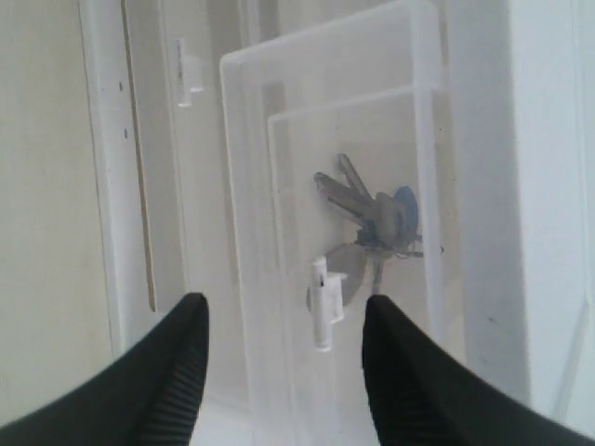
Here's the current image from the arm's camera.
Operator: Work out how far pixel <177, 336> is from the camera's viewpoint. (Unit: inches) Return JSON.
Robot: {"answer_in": 4}
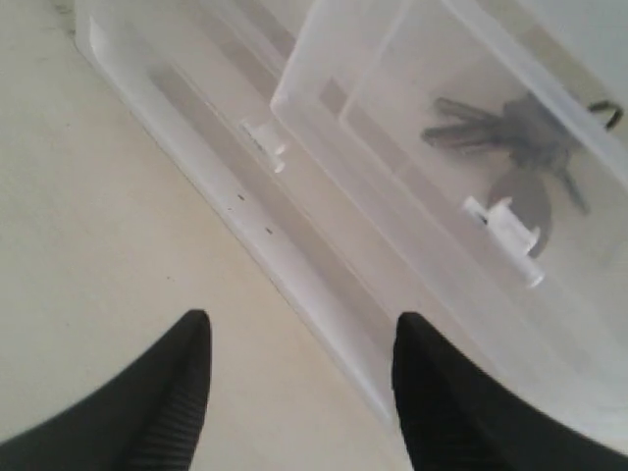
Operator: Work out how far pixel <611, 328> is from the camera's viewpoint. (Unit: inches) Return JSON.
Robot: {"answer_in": 7}
